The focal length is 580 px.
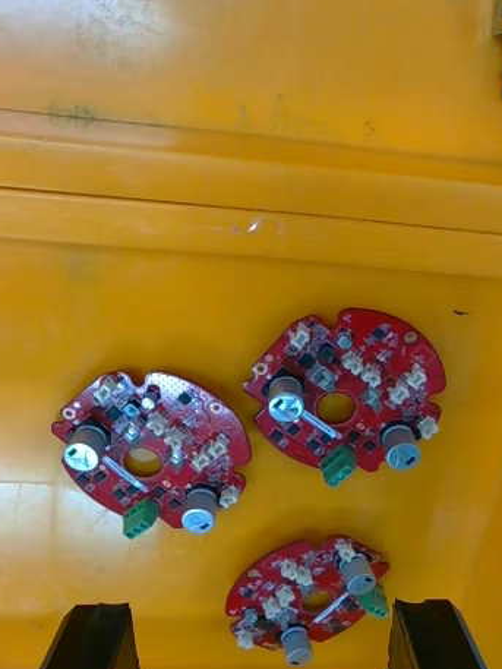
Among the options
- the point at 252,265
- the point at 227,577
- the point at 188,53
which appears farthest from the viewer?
the point at 227,577

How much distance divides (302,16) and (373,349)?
139mm

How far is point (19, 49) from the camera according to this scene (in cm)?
22.0

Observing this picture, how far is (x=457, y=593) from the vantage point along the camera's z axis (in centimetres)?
33.9

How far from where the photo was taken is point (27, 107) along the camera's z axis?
0.228 metres

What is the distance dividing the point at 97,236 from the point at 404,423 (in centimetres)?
17.3

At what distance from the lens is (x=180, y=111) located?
23.2cm

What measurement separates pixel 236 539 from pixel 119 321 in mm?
138

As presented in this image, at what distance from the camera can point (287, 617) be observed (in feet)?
1.044

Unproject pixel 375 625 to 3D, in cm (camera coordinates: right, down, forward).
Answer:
(7.6, 17.8, 34.4)

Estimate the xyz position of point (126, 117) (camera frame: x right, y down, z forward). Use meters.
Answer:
(-0.049, -0.086, 0.232)

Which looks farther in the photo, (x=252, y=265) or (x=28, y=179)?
(x=252, y=265)

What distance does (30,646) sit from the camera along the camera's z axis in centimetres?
33.1

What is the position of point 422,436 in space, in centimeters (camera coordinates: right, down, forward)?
(8.4, 5.0, 27.8)

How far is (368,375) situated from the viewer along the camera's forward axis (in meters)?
0.263

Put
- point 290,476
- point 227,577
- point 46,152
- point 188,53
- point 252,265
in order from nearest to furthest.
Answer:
point 46,152 → point 188,53 → point 252,265 → point 290,476 → point 227,577

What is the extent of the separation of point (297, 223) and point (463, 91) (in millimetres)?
109

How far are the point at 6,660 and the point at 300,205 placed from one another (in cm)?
31.9

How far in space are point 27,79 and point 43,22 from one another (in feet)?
0.070

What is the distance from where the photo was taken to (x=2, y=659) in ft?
1.093

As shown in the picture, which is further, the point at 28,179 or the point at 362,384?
the point at 362,384

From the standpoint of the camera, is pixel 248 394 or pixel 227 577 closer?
pixel 248 394

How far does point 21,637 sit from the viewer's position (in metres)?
0.328
